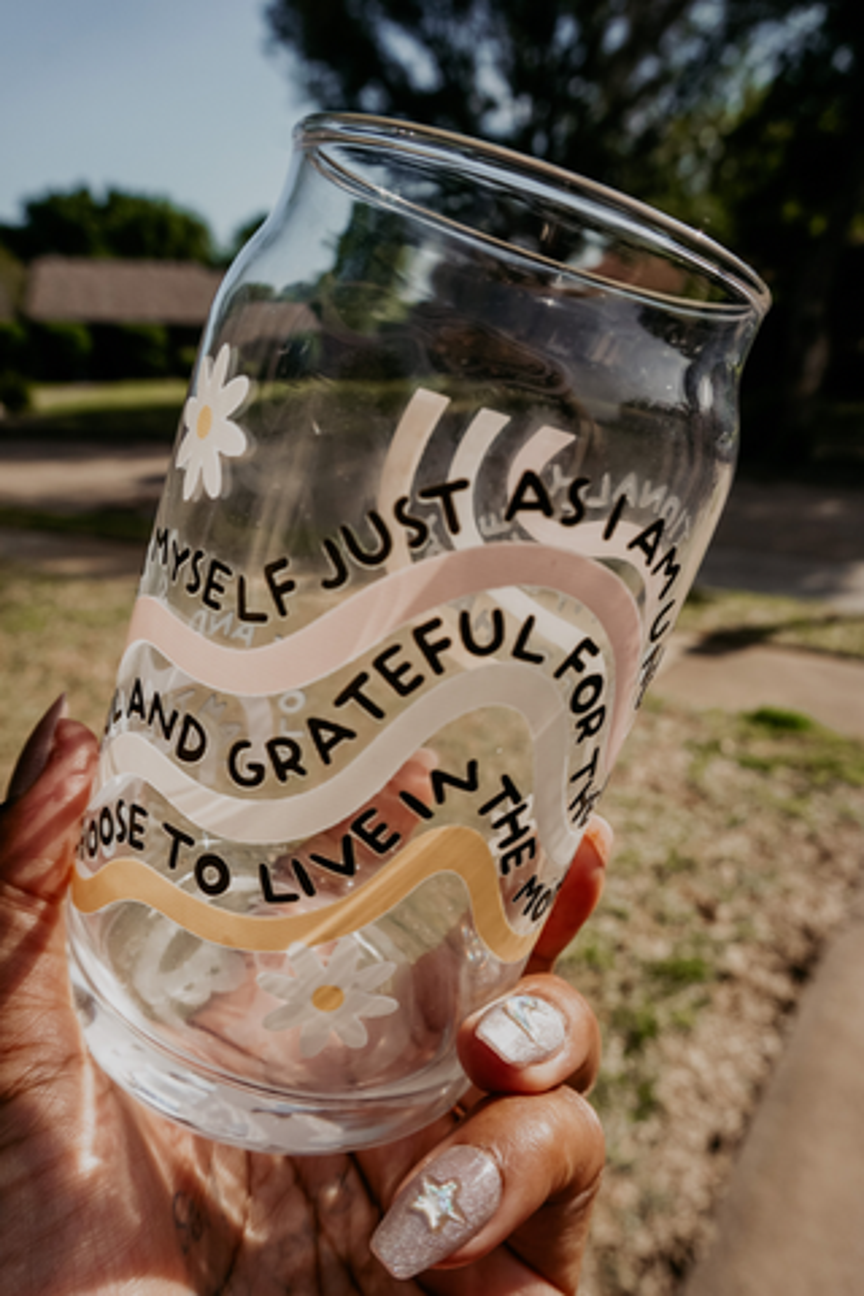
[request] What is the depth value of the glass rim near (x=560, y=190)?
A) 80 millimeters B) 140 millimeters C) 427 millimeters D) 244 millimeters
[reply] B
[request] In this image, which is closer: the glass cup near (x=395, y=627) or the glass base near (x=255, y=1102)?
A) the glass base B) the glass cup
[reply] B
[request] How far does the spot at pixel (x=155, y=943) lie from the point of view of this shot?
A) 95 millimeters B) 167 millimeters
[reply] B
